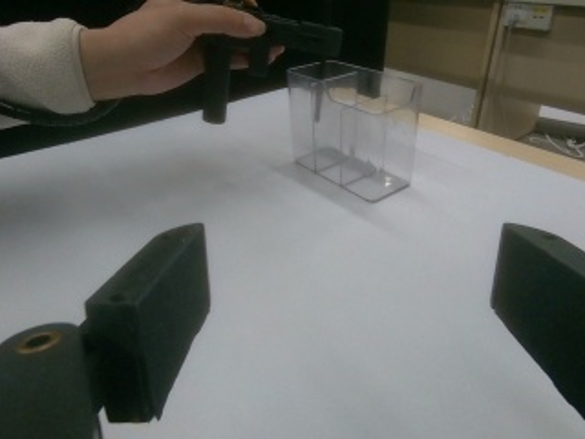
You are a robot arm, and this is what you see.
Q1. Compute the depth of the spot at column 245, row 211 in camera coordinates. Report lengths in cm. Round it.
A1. 37 centimeters

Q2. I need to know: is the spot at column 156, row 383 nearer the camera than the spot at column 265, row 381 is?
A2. yes

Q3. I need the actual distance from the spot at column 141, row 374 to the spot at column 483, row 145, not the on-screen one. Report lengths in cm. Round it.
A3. 53 centimeters

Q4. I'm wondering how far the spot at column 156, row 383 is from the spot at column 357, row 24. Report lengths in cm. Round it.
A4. 135 centimeters

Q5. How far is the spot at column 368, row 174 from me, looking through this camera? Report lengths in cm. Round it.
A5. 36 centimeters

